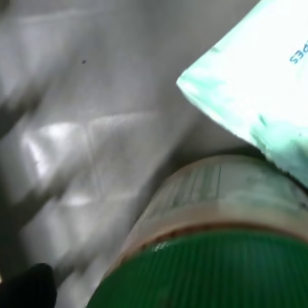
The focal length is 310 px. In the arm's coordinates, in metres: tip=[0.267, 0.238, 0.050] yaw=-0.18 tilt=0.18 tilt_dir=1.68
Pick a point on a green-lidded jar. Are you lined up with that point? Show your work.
Green-lidded jar: pixel (227, 277)
Where the gripper would land: (203, 233)
Offset right in the picture ≈ 0.006 m
Offset up in the picture ≈ 0.029 m (measured in the arm's xy plane; from this camera angle, the point appears below the landing spot)
Picture right, in the arm's axes = (cos(yaw), sin(yaw)) = (cos(-0.18), sin(-0.18)) = (0.984, -0.179)
Picture up, in the arm's axes = (-sin(yaw), cos(yaw)) = (0.179, 0.984)
Move = offset right × picture right + offset up × picture up = 0.006 × (0.984, -0.179) + 0.029 × (0.179, 0.984) = (0.011, 0.027) m
Goal = tip + move = (0.267, 0.238) + (0.011, 0.027) = (0.278, 0.265) m
Distance to move = √(0.011² + 0.027²) = 0.029 m
Lined up (within 0.02 m)? 0.029 ≥ 0.02, so no
